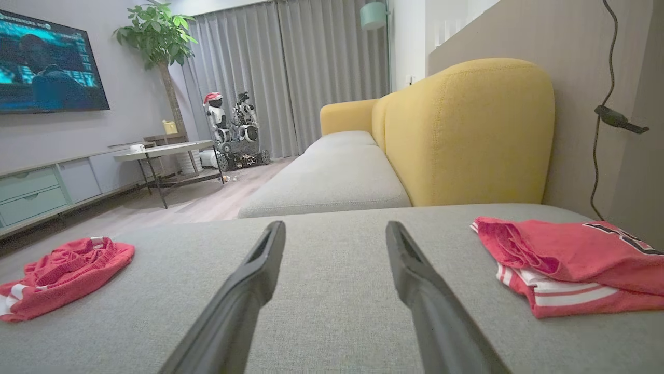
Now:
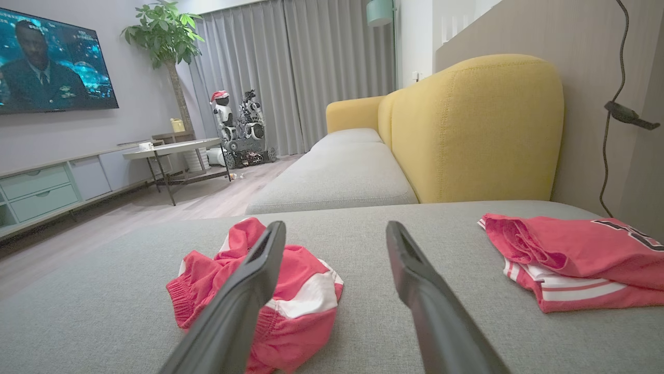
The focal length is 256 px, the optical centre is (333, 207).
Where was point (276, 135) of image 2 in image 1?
[270, 138]
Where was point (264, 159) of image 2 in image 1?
[258, 161]
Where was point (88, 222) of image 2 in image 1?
[77, 225]
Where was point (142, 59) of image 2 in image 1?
[134, 60]
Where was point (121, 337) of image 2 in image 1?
[106, 347]
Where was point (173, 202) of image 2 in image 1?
[165, 205]
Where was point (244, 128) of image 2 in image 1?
[237, 130]
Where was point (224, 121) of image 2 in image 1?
[217, 123]
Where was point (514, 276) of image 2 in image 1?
[507, 281]
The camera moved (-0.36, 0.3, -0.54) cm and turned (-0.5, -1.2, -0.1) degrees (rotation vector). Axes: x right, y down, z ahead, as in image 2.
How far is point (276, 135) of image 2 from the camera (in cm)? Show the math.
In image 1: (270, 138)
Lens distortion: small
Corrected for the turn = (270, 138) rotated by (0.5, 1.2, 0.1) degrees = (276, 136)
Shift in y = 136 - 135 = 1 px, too small to triangulate
Depth ≈ 395.5 cm
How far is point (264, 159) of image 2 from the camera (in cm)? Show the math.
In image 1: (258, 161)
Lens distortion: small
Corrected for the turn = (258, 161) rotated by (0.5, 1.2, 0.1) degrees = (264, 159)
Shift in x = 264 - 264 = 0 px, too small to triangulate
Depth ≈ 354.1 cm
